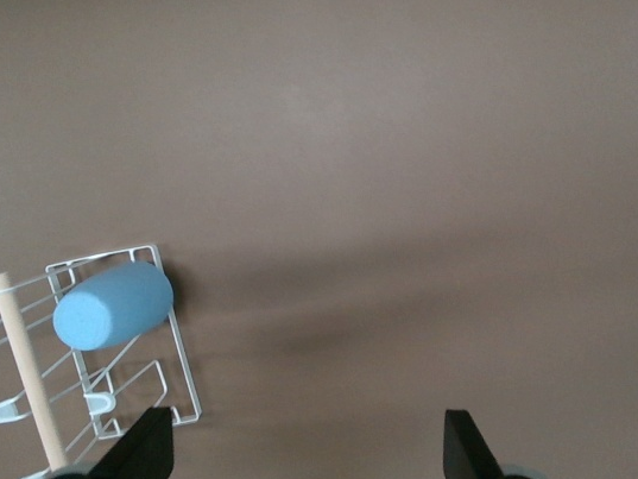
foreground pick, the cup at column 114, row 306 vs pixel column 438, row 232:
the cup at column 114, row 306
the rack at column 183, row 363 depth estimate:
57.8 centimetres
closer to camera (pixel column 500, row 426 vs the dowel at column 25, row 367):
the dowel at column 25, row 367
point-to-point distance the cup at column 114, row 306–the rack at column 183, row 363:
18.4 centimetres
